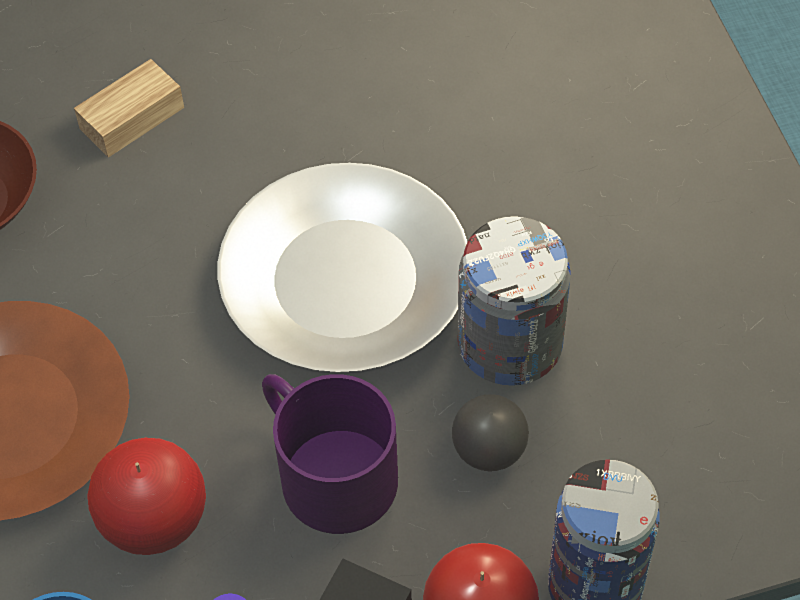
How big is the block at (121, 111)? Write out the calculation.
Actual size ≈ 8.6 cm
Opposite edges: (86, 135), (172, 79)
Size in pixels = √((172 − 86)² + (135 − 79)²) = 103 px
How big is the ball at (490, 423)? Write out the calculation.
Actual size ≈ 5.5 cm
Opposite edges: (490, 394), (490, 470)
Size in pixels = 470 − 394 = 76 px
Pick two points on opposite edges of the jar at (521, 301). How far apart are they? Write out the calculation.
Actual size ≈ 8.0 cm
Opposite edges: (458, 301), (567, 301)
Size in pixels = 567 − 458 = 109 px
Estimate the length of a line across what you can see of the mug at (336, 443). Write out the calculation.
Actual size ≈ 11.7 cm
Opposite edges: (323, 375), (353, 531)
Size in pixels = √((353 − 323)² + (531 − 375)²) = 159 px
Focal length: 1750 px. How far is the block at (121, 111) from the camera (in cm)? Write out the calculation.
Depth = focal length × actual size / size in pixels = 1750 × 8.6 / 103 = 146.1 cm
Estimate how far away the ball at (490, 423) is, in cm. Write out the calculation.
Depth = focal length × actual size / size in pixels = 1750 × 5.5 / 76 = 126.6 cm
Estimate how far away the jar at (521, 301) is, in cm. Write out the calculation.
Depth = focal length × actual size / size in pixels = 1750 × 8.0 / 109 = 128.4 cm
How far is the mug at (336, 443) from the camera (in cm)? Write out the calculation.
Depth = focal length × actual size / size in pixels = 1750 × 11.7 / 159 = 128.8 cm
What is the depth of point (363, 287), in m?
1.390
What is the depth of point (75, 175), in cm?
146.2
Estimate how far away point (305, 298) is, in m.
1.385
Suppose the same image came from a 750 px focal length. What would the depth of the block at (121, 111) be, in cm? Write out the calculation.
Depth = focal length × actual size / size in pixels = 750 × 8.6 / 103 = 62.6 cm
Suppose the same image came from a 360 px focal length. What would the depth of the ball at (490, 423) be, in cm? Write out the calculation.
Depth = focal length × actual size / size in pixels = 360 × 5.5 / 76 = 26.1 cm
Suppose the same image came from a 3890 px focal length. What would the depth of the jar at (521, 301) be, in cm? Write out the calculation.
Depth = focal length × actual size / size in pixels = 3890 × 8.0 / 109 = 285.5 cm
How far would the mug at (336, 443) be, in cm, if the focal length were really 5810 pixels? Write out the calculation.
Depth = focal length × actual size / size in pixels = 5810 × 11.7 / 159 = 427.5 cm
